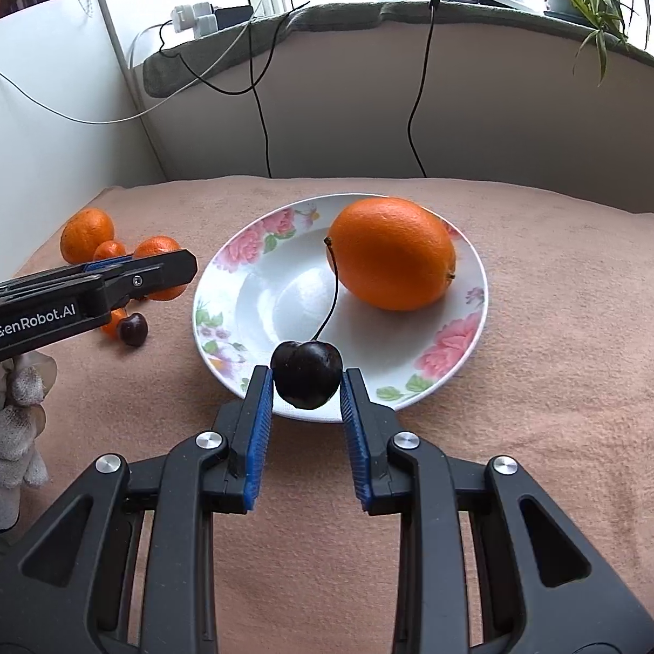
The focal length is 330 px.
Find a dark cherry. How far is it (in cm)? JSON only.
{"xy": [130, 328], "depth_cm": 22.0}
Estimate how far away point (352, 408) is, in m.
0.093
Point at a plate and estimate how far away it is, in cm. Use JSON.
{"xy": [265, 290], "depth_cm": 22.9}
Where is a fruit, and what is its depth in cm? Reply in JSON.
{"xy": [394, 250], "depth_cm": 16.1}
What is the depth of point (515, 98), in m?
0.306
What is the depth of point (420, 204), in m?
0.279
